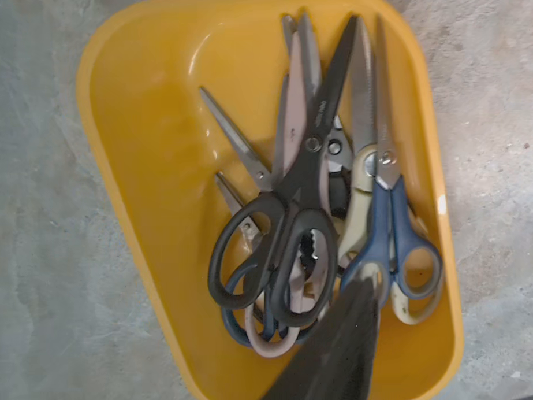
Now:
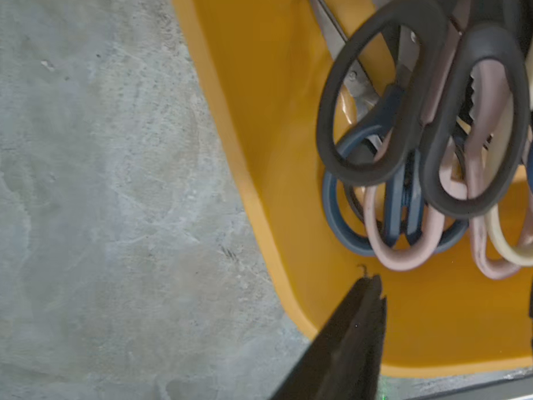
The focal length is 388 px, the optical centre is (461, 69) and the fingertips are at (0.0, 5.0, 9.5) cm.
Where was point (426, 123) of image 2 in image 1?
[273, 269]
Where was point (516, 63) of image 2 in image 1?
[327, 230]
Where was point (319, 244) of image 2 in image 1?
[216, 343]
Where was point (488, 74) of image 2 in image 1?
[317, 234]
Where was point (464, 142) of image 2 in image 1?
[312, 272]
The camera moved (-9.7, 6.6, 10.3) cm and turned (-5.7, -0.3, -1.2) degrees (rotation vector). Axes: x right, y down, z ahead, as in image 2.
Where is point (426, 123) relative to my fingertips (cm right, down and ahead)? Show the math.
In image 1: (273, 269)
Lens distortion: small
Corrected for the turn = (273, 269) rotated by (5.7, 0.3, 1.2) degrees = (280, 218)
Parallax in x = 280 - 426 = -146 px
Pixels from centre = 280 - 461 = -181 px
Depth = (focal length * move right - pixels from centre * move ahead) / parallax = (388 * (-9.7) - (-181) * 10.3) / (-146) = (-3763.6 - (-1864.3)) / (-146) = -1899.3 / (-146) = 13.0 cm
Right of the camera = (x - centre x) * depth / focal length = (426 - 461) * 13.0 / 388 = -1.2 cm
Down from the camera = (y - centre y) * depth / focal length = (123 - 69) * 13.0 / 388 = 1.8 cm
Offset = (right, down, depth) - fingertips = (-1.2, 1.8, 13.0) - (0.0, 5.0, 9.5) = (-1.2, -3.2, 3.5) cm
Between the fingers? no
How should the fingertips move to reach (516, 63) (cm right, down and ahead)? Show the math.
In image 1: (327, 230)
Lens distortion: small
Corrected for the turn = (327, 230) rotated by (5.7, 0.3, 1.2) degrees = (331, 184)
Parallax in x = 331 - 516 = -185 px
Pixels from centre = 331 - 461 = -130 px
Depth = (focal length * move right - pixels from centre * move ahead) / parallax = (388 * (-9.7) - (-130) * 10.3) / (-185) = (-3763.6 - (-1339)) / (-185) = -2424.6 / (-185) = 13.1 cm
Right of the camera = (x - centre x) * depth / focal length = (516 - 461) * 13.1 / 388 = 1.9 cm
Down from the camera = (y - centre y) * depth / focal length = (63 - 69) * 13.1 / 388 = -0.2 cm
Offset = (right, down, depth) - fingertips = (1.9, -0.2, 13.1) - (0.0, 5.0, 9.5) = (1.9, -5.2, 3.6) cm
Between the fingers? no
